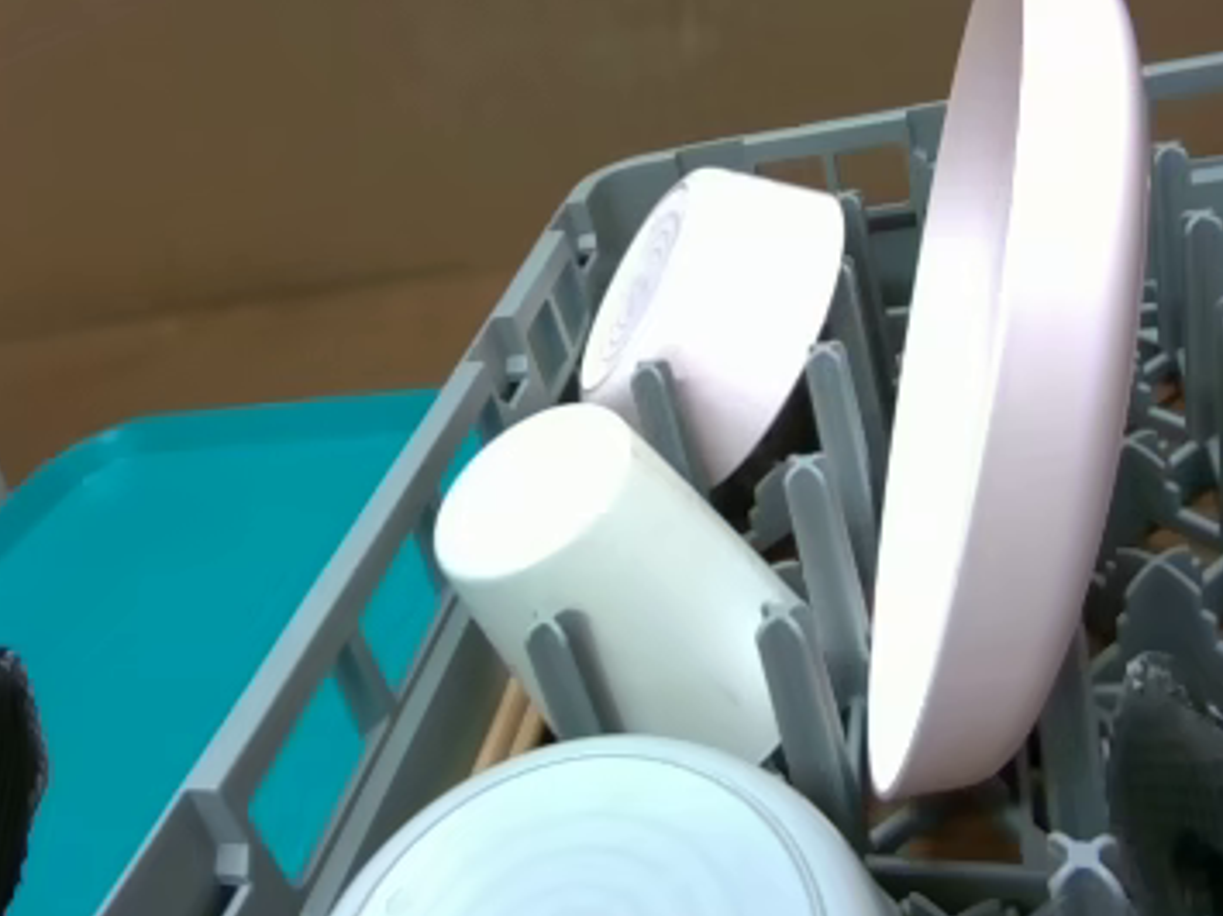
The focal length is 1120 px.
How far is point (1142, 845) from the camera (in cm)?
9.0
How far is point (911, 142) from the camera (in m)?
0.435
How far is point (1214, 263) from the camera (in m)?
0.356
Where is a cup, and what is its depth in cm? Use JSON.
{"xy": [573, 532], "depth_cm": 25.4}
